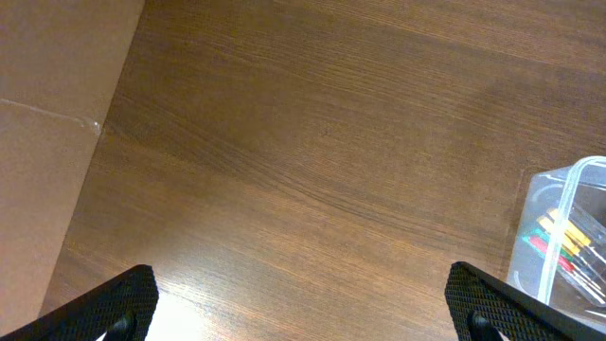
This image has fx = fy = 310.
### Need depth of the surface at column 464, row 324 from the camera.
~8.6 cm

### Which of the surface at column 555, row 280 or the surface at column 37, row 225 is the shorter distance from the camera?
the surface at column 555, row 280

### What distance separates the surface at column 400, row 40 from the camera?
~43.1 cm

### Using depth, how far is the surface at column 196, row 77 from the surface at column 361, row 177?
~30.1 cm

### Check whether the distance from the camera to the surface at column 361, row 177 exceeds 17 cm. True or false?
true

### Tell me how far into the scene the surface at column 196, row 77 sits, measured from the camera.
~48.5 cm

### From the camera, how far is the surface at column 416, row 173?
~41.4 cm

